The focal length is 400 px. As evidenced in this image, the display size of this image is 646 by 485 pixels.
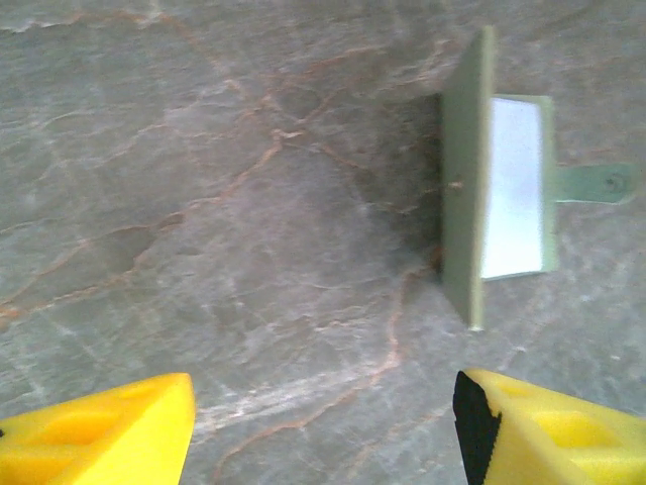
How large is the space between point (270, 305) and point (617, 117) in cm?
27.1

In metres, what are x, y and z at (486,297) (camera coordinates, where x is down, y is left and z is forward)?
(0.031, -0.096, 0.227)

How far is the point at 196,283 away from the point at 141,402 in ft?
0.301

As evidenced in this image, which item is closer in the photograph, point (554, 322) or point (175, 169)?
point (175, 169)

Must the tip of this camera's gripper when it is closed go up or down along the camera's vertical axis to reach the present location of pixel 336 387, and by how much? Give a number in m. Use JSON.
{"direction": "down", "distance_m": 0.034}

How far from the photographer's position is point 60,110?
14.3cm

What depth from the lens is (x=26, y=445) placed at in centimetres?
6.2

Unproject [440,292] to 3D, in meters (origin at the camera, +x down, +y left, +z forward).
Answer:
(0.026, -0.066, 0.214)

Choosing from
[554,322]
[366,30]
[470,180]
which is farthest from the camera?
[554,322]

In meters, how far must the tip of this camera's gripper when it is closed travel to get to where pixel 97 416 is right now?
0.047

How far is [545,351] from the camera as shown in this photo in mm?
248

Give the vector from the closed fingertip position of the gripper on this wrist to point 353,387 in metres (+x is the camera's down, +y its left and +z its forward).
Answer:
(0.036, -0.016, 0.101)

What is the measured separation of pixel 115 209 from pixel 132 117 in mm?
36

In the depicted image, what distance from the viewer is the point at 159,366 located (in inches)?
6.26

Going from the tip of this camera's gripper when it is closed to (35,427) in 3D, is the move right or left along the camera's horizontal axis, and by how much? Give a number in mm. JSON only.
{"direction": "left", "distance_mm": 49}

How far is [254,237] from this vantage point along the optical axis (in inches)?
6.81

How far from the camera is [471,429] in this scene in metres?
0.082

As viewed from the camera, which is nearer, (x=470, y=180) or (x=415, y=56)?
(x=470, y=180)

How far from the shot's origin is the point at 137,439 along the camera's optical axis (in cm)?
6.8

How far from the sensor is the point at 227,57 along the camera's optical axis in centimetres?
16.6

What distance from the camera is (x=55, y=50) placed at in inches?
5.60

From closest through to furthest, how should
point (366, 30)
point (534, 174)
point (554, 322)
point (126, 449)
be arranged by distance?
point (126, 449) → point (366, 30) → point (534, 174) → point (554, 322)

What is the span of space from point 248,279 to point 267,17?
115mm

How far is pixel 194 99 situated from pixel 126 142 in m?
0.032

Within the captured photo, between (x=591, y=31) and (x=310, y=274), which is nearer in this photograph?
(x=310, y=274)

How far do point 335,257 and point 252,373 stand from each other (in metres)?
0.064

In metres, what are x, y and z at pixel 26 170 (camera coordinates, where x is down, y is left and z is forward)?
(-0.026, 0.104, 0.140)
